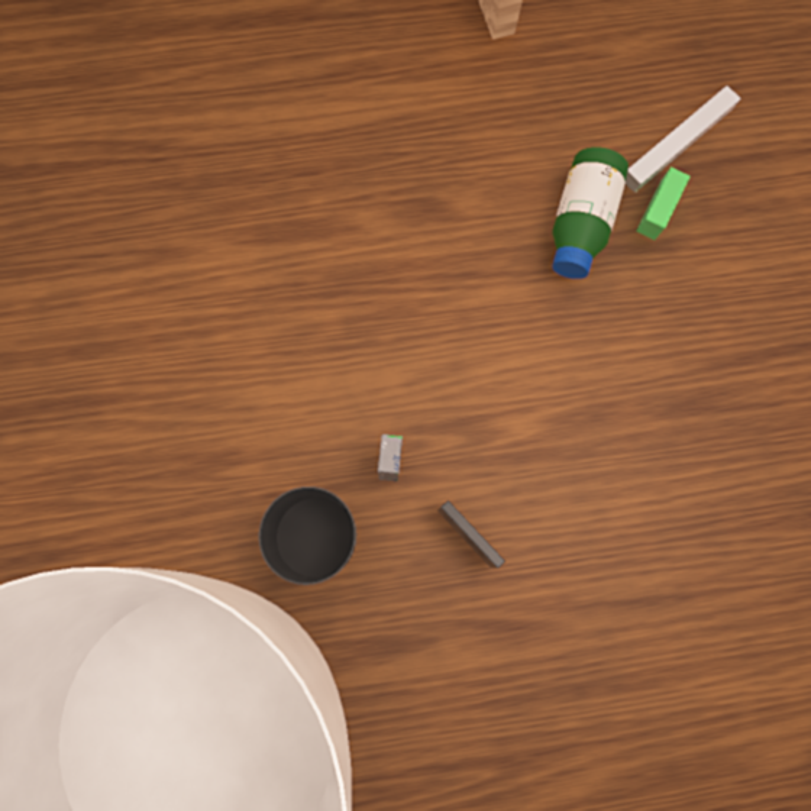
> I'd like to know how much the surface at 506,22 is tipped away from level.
About 90 deg
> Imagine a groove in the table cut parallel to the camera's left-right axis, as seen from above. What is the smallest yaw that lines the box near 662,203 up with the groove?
About 62 deg
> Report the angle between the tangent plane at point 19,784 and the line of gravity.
About 7 deg
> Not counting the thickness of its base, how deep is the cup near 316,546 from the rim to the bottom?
About 6 cm
